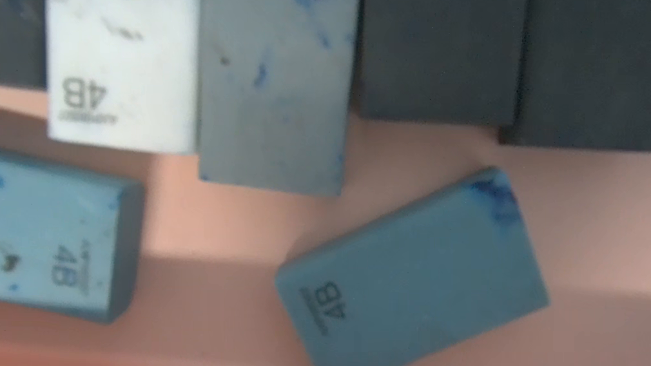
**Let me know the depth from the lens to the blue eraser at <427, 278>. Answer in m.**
About 0.076 m from the camera.

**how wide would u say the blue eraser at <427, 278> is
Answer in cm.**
My estimate is 2.5 cm.

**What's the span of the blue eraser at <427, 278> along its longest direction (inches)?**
Looks like 1.7 in.

